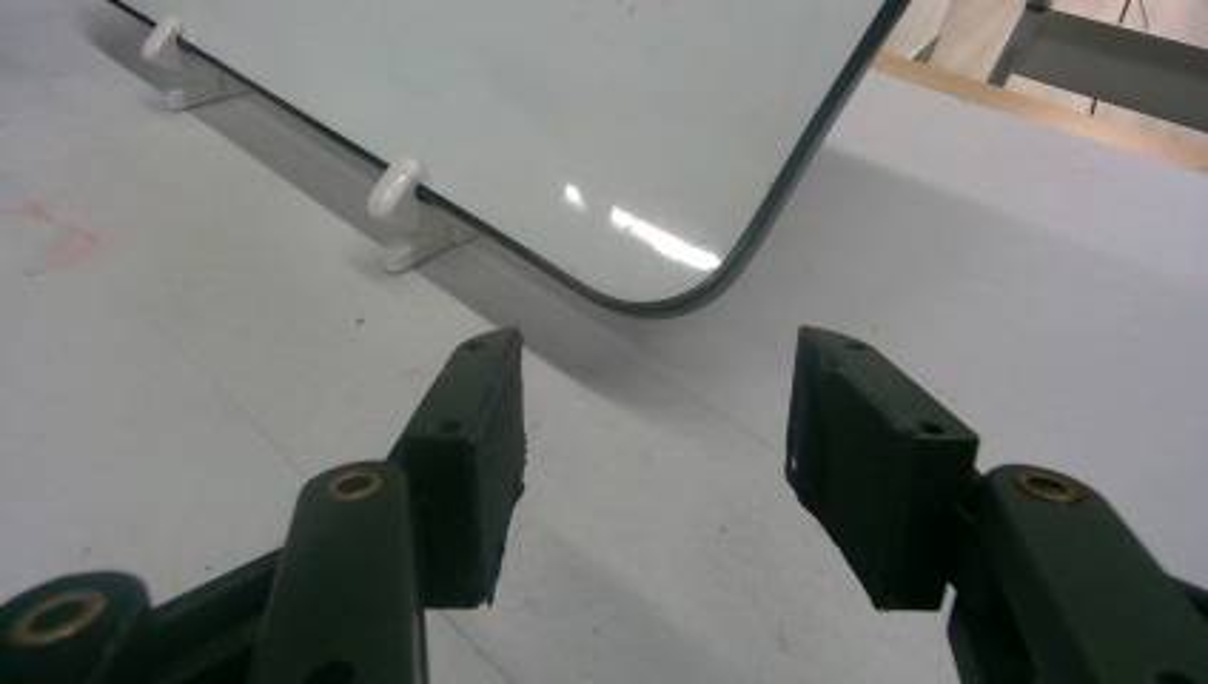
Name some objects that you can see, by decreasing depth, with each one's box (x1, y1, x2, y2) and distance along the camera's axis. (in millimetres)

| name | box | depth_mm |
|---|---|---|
| white plastic clip | [142, 17, 248, 111] | 293 |
| white plastic clip | [368, 160, 456, 274] | 202 |
| white glass panel | [125, 0, 903, 308] | 182 |

